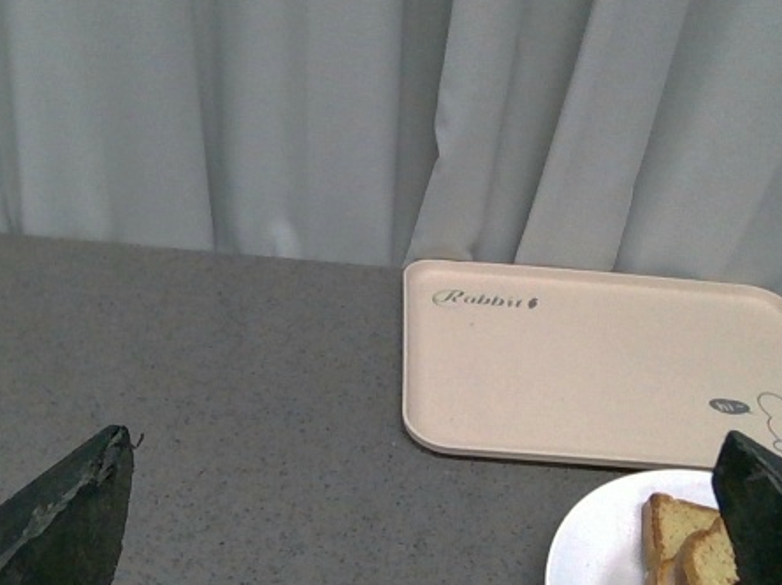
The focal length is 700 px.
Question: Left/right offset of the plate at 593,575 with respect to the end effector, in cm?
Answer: Estimate: 12.5 centimeters to the right.

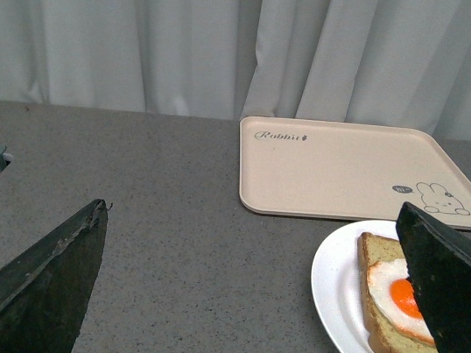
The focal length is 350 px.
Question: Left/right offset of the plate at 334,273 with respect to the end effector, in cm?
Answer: Estimate: 12.3 centimeters to the right.

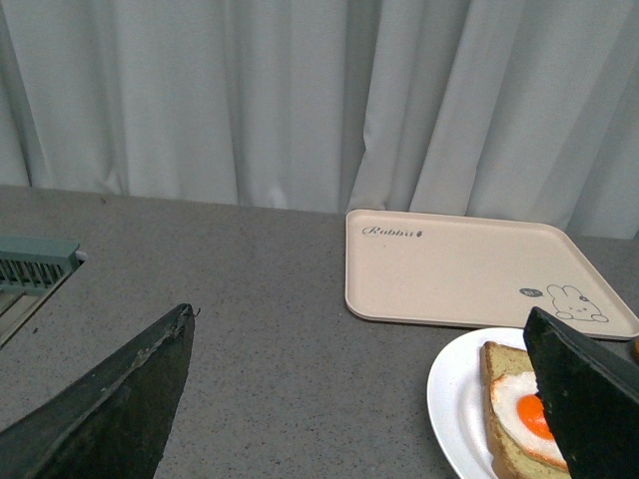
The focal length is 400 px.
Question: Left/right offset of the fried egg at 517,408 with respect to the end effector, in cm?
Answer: Estimate: 17.1 centimeters to the right.

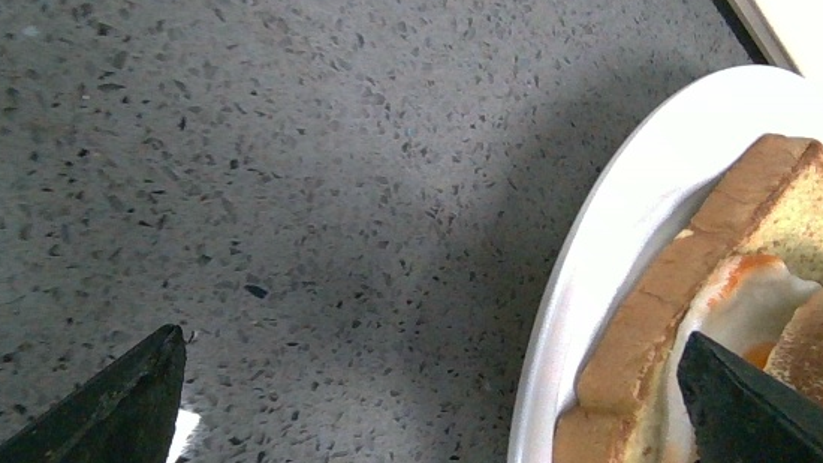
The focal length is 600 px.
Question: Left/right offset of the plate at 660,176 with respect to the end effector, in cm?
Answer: Estimate: 7.2 centimeters to the right.

